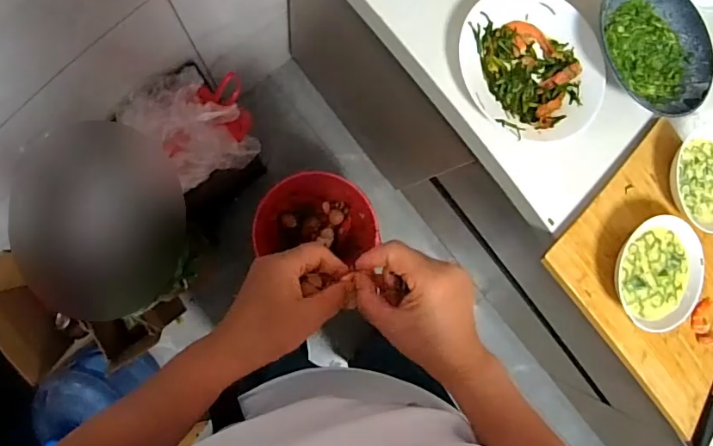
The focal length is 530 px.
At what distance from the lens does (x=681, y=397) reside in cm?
64.8

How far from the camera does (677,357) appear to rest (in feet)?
2.10

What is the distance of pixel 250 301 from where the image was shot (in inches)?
16.51

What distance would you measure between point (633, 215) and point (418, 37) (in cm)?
36.5

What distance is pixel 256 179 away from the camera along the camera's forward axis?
59.59 inches

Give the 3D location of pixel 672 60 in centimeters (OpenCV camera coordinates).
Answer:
(44.0, -21.3, 61.4)

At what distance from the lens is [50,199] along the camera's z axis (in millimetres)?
1021

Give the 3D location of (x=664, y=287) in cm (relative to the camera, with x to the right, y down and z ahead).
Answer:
(39.9, 9.5, 60.4)

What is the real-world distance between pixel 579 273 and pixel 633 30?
1.096 feet

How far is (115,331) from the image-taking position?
1.26m

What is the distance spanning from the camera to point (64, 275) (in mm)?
1176

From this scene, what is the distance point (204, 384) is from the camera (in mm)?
388

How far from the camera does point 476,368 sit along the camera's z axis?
41.0 cm

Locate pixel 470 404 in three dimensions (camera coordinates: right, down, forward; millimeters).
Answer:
(93, 152, 414)
